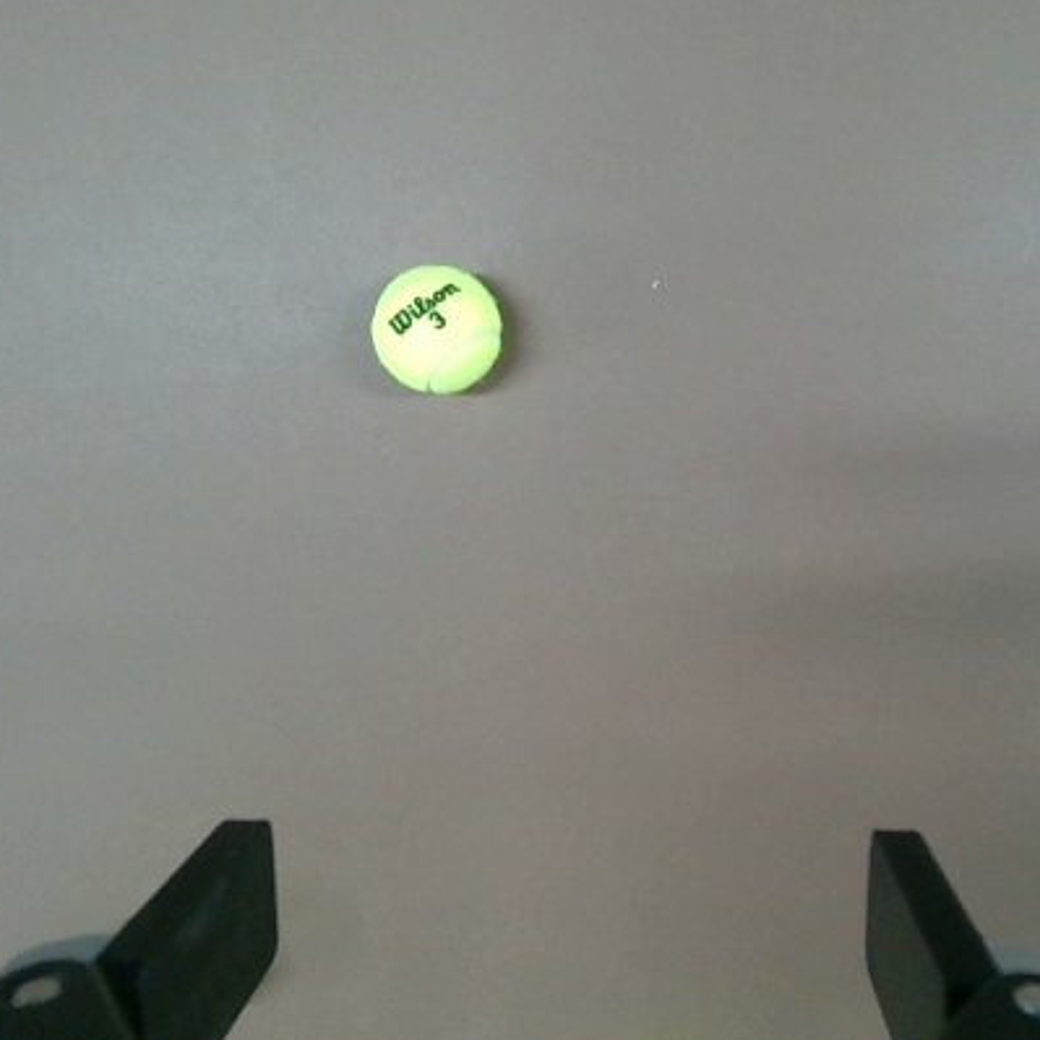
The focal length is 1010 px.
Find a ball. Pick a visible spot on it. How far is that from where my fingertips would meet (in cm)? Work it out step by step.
Where the fingertips would meet: pixel (572, 885), depth ≈ 16.4 cm
Ball: pixel (433, 316), depth ≈ 51.7 cm
Forward = object depth - fingertip depth = 51.7 - 16.4 = 35.3 cm
Right of the fingertips ≈ -9.3 cm
Down from the fingertips ≈ -15.8 cm
Straight-line distance = √(forward² + right² + down²) = √(35.3² + (-9.3)² + (-15.8)²) = 39.8 cm
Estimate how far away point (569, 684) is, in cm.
61.1
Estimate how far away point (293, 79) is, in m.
0.556
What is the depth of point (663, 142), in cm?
56.3
